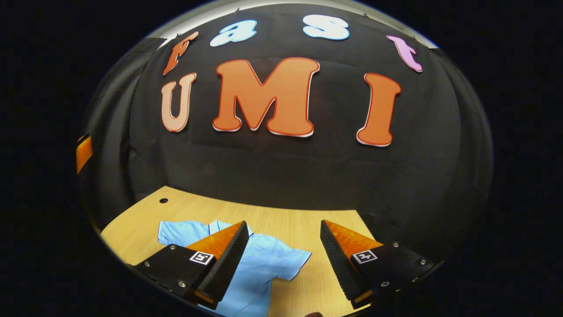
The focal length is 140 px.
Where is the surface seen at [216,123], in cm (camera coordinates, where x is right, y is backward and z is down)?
(-23.5, -44.9, -15.6)

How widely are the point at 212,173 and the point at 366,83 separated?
0.71 metres

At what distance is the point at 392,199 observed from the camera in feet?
1.64

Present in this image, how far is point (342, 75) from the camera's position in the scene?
0.34 metres

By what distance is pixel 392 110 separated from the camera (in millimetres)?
362

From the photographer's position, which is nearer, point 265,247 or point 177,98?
point 265,247

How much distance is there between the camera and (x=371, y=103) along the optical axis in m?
0.37

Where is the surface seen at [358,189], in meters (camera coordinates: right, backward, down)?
(0.317, -0.518, 0.129)

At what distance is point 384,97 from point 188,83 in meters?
0.76

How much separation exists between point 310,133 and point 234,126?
0.839ft

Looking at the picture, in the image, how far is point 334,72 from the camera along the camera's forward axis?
0.35 m

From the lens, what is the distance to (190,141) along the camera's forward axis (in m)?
0.49

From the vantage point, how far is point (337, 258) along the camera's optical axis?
0.260ft

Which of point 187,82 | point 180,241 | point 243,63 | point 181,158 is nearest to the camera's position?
point 180,241

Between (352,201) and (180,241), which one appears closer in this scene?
(180,241)

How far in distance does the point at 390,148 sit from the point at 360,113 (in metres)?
0.20

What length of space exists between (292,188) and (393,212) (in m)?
0.54

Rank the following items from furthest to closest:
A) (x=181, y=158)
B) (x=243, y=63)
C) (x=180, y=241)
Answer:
(x=181, y=158) > (x=243, y=63) > (x=180, y=241)

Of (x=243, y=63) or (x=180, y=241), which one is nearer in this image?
(x=180, y=241)

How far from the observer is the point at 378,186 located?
0.50 meters

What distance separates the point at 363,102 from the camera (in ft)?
1.22

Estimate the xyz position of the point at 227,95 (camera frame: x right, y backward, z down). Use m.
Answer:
(-0.187, -0.406, -0.258)

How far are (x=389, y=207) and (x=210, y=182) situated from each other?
2.797 feet
